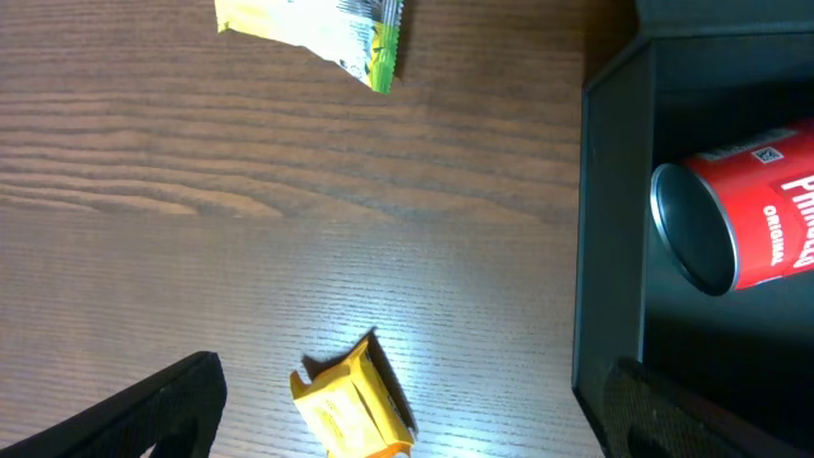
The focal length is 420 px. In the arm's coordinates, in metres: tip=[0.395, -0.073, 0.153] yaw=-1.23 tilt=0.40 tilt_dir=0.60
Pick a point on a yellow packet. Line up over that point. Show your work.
Yellow packet: pixel (346, 406)
Spot straight below the gripper: (437, 265)
Offset right in the picture: about -0.052 m
Offset up in the picture: about -0.082 m
Picture right, in the arm's axes = (cos(yaw), sin(yaw)) = (cos(-1.23), sin(-1.23)) = (0.334, -0.942)
Picture up, in the arm's axes = (-sin(yaw), cos(yaw)) = (0.942, 0.334)
Move = offset right * picture right + offset up * picture up = -0.052 * (0.334, -0.942) + (-0.082) * (0.942, 0.334) = (-0.095, 0.022) m
New position = tip + move = (0.395, -0.073) + (-0.095, 0.022) = (0.300, -0.051) m
Length of the move = sqrt((-0.095)^2 + 0.022^2) = 0.098 m
Lined up to begin with (within 0.02 m)? 0.098 >= 0.02, so no
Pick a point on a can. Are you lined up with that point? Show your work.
Can: pixel (733, 196)
Spot straight below the gripper: (437, 265)
Offset right in the picture: about 0.124 m
Offset up in the picture: about 0.043 m
Picture right, in the arm's axes = (cos(yaw), sin(yaw)) = (cos(-1.23), sin(-1.23)) = (0.334, -0.942)
Picture up, in the arm's axes = (-sin(yaw), cos(yaw)) = (0.942, 0.334)
Move = offset right * picture right + offset up * picture up = 0.124 * (0.334, -0.942) + 0.043 * (0.942, 0.334) = (0.082, -0.102) m
New position = tip + move = (0.395, -0.073) + (0.082, -0.102) = (0.477, -0.175) m
Length of the move = sqrt(0.082^2 + (-0.102)^2) = 0.131 m
Lined up (within 0.02 m)? 0.131 >= 0.02, so no
